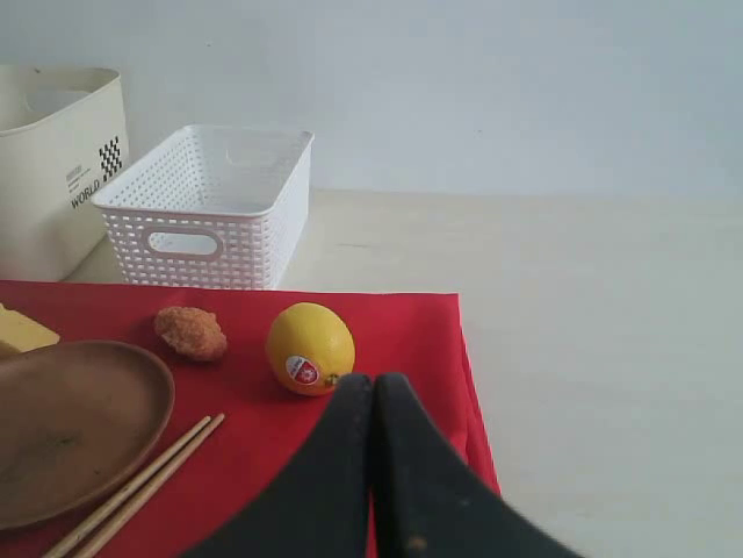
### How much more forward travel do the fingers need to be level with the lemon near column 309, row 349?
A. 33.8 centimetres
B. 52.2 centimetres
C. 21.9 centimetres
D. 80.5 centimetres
C

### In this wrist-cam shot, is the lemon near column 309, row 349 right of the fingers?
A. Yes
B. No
B

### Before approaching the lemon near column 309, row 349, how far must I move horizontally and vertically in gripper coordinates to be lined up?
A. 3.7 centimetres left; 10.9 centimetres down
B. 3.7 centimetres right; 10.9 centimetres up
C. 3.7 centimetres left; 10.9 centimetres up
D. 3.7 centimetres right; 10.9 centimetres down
A

